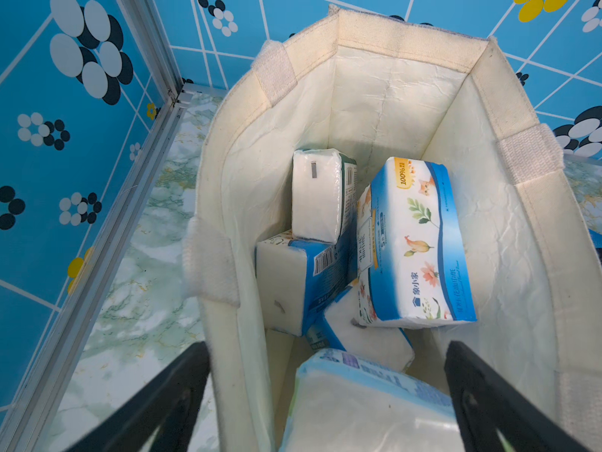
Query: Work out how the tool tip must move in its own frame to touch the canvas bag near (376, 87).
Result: right 0.058 m / up 0.078 m / forward 0.236 m
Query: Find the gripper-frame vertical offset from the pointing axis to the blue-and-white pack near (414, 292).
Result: down 0.046 m
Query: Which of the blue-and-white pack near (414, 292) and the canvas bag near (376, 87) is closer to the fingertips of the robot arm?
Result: the blue-and-white pack
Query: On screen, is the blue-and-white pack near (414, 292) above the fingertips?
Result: yes
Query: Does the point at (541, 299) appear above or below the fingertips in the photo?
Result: above
